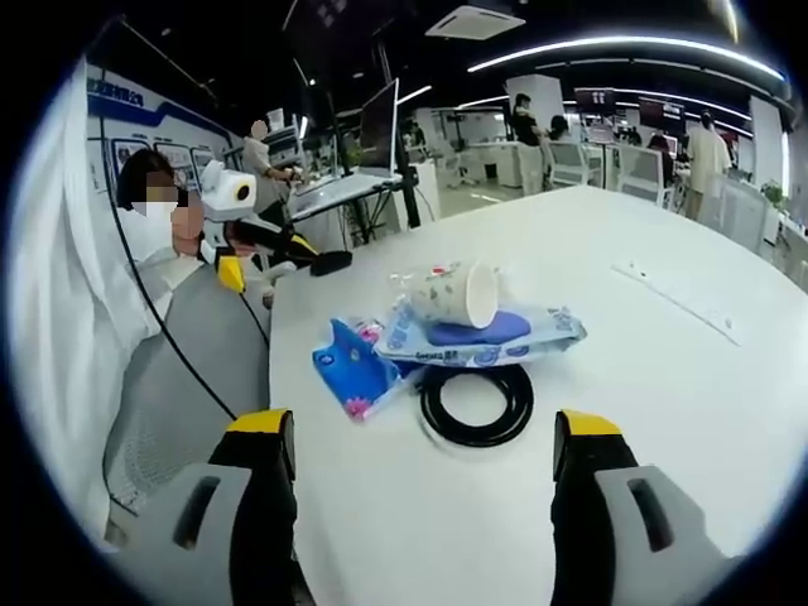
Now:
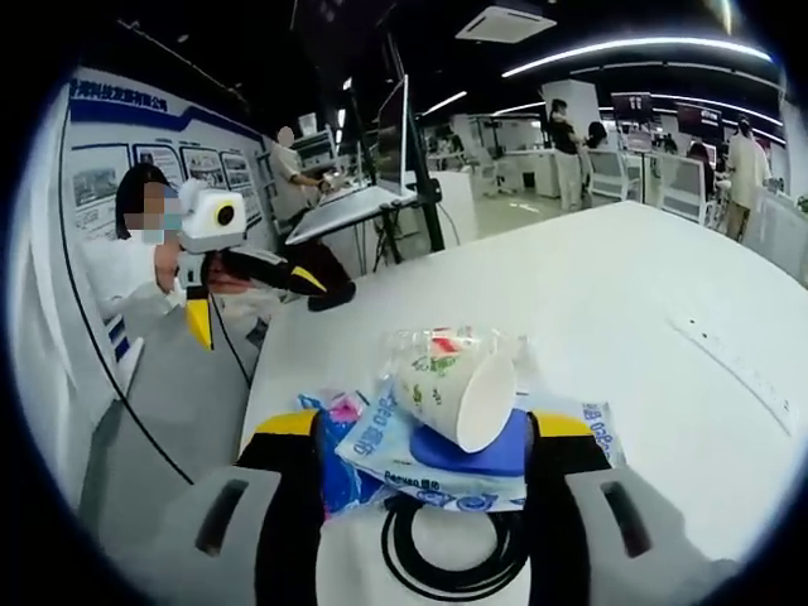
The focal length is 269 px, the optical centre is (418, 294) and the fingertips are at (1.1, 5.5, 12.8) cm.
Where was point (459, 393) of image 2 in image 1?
[464, 283]
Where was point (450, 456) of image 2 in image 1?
[461, 336]
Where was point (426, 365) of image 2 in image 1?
[434, 277]
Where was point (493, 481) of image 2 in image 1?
[495, 344]
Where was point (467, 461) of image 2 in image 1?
[474, 336]
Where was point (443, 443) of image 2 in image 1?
[455, 328]
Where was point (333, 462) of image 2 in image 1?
[371, 362]
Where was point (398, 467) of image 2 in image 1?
[424, 349]
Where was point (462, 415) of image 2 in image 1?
[469, 297]
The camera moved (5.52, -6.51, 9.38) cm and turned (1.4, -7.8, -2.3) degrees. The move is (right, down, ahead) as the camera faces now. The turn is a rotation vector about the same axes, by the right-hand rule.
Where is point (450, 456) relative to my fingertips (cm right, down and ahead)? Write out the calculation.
Match in image 1: (461, 336)
Lens distortion: too large to triangulate
Estimated depth ≈ 16.7 cm
Right of the camera ≈ 2.3 cm
Down from the camera ≈ 11.7 cm
From the fingertips = (right, down, depth) - fingertips = (2.3, 11.7, 16.7) - (1.1, 5.5, 12.8) = (1.2, 6.2, 3.9) cm
If I closed now, would that point be between the fingertips? no
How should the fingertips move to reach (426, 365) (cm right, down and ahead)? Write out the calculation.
Match in image 1: (434, 277)
Lens distortion: small
Corrected for the turn = (434, 277) rotated by (-1.4, 7.8, 2.3) degrees = (472, 285)
Shift in y = 285 - 365 = -80 px
Pixels from centre = 285 - 294 = -9 px
Depth = (focal length * move down - pixels from centre * move ahead) / shift = (269 * (-6.51) - (-9) * 9.38) / (-80) = (-1751.19 - (-84.42)) / (-80) = -1666.77 / (-80) = 20.8 cm
Right of the camera ≈ 0.6 cm
Down from the camera ≈ 5.7 cm
From the fingertips = (right, down, depth) - fingertips = (0.6, 5.7, 20.8) - (1.1, 5.5, 12.8) = (-0.5, 0.2, 8.0) cm
If I closed now, would that point be between the fingertips? no
